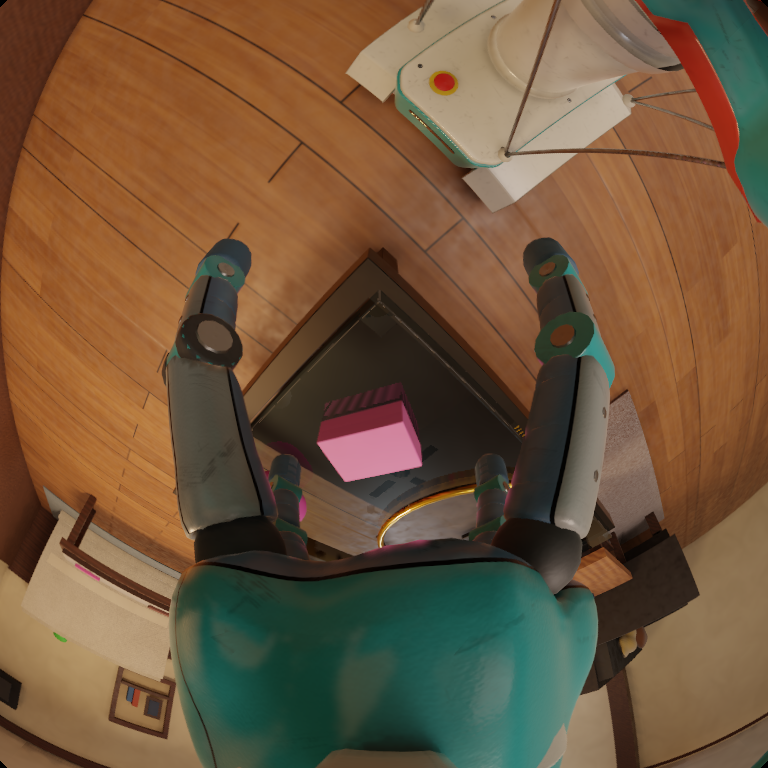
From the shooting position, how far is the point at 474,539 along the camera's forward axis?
0.354 feet

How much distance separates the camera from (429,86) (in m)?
0.357

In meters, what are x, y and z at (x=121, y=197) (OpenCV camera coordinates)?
(-0.761, -0.541, 0.610)

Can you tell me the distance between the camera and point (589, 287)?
0.790 m

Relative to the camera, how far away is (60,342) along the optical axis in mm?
887

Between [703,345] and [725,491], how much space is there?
2487 mm

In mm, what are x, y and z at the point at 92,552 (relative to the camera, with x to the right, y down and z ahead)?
(-2992, 1729, 2040)

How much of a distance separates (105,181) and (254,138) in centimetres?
51.4

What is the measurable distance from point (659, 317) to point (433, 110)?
3.295ft

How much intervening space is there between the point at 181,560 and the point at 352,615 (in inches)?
126.60

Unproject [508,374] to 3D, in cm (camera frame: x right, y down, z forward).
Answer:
(39.6, -3.0, 98.0)

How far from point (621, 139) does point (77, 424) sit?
99.58 inches

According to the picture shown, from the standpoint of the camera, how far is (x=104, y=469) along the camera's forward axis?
1.411 meters

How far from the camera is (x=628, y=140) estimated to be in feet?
1.685

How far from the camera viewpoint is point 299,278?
0.802 metres

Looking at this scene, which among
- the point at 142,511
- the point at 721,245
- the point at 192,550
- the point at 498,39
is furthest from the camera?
the point at 192,550

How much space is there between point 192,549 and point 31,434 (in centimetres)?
153.6

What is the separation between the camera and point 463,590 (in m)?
0.027

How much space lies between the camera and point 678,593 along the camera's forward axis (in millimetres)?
1080

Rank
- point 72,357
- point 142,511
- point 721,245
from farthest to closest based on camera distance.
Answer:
point 142,511 → point 72,357 → point 721,245

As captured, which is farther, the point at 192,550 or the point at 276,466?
the point at 192,550

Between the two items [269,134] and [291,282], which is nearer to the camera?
[269,134]

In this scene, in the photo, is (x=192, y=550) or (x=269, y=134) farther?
(x=192, y=550)
